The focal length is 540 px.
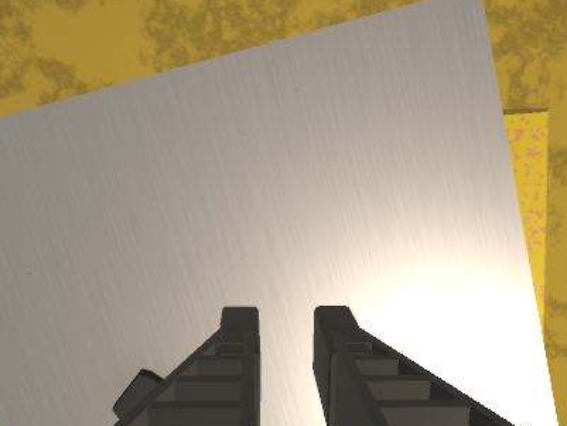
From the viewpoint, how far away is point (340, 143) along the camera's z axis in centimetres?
30.4

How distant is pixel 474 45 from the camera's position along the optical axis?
30.0 centimetres

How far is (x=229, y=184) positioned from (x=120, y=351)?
4.73 inches

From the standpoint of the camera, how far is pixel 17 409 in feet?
1.043

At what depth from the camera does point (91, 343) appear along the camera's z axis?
0.314m

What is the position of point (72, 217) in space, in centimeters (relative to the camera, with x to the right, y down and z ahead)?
(-12.0, 0.2, 29.9)

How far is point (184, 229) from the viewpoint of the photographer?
0.306 meters

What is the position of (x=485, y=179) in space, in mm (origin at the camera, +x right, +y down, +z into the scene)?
(116, -20, 315)

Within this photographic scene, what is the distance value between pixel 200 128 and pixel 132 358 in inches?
5.65

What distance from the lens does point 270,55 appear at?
11.50 inches

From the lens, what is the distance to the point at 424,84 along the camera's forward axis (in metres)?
0.302

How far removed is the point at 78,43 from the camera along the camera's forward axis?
3.516 ft

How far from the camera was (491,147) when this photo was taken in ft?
1.023

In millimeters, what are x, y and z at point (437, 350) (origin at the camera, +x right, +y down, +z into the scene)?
(94, 84, 333)
